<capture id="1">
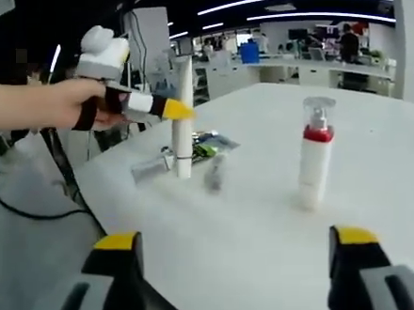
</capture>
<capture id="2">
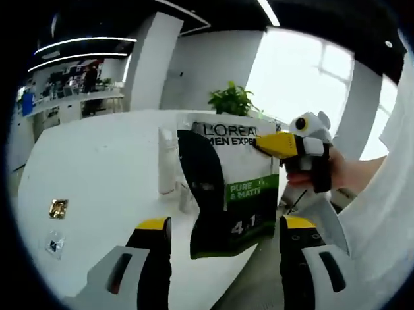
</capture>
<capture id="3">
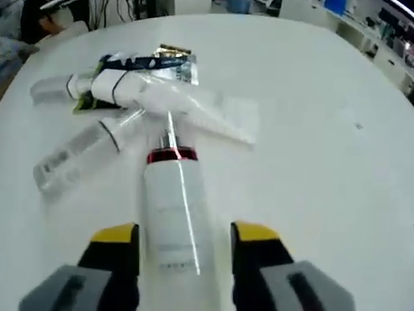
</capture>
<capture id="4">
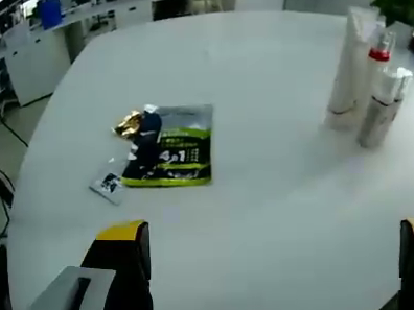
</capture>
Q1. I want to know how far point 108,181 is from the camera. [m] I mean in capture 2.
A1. ~0.317 meters

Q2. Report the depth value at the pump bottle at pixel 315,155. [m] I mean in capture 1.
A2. ~0.220 meters

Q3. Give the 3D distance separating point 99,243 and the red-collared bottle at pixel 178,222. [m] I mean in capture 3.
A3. ~0.047 meters

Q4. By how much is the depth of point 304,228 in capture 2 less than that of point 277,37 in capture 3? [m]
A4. 0.301 meters

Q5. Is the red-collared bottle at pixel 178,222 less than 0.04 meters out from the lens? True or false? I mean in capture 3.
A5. false

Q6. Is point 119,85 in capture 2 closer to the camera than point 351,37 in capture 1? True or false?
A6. false

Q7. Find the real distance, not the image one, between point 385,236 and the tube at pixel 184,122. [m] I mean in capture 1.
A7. ~0.342 meters

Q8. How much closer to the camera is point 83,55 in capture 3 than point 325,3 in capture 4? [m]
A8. 1.901 meters

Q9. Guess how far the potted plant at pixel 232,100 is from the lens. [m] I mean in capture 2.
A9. ~0.953 meters

